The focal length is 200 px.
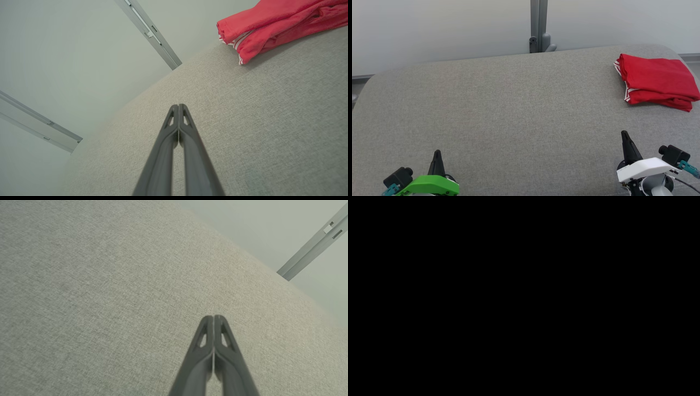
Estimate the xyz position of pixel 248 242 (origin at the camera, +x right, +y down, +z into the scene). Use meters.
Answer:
(0.258, -0.194, 0.673)

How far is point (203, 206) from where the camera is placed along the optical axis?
0.66m

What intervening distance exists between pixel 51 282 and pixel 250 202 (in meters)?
0.60

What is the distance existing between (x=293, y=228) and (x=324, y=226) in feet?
0.29

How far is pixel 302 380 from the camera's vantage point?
0.721ft

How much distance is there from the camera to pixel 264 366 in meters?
0.21

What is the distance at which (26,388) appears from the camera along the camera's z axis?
13.1 centimetres

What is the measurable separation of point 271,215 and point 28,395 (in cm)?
68.6

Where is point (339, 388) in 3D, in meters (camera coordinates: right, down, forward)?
(0.238, 0.130, 0.241)

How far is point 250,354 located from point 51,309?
193 mm

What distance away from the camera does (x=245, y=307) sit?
263 millimetres

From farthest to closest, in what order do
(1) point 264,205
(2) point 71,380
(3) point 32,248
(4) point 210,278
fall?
(1) point 264,205 → (4) point 210,278 → (3) point 32,248 → (2) point 71,380

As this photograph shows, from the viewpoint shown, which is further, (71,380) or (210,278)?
(210,278)

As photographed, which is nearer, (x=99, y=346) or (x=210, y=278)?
(x=99, y=346)

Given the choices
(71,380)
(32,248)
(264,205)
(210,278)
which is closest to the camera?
(71,380)

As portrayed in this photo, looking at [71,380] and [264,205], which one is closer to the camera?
[71,380]

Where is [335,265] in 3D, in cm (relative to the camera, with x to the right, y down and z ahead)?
(54.7, -11.4, 59.9)

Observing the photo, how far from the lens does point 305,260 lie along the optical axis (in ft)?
2.08

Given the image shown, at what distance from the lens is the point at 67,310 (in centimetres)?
16.9

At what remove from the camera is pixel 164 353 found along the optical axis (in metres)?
0.18

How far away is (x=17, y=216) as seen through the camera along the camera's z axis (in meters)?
0.21

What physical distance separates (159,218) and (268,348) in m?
0.24

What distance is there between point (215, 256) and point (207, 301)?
10.7 cm
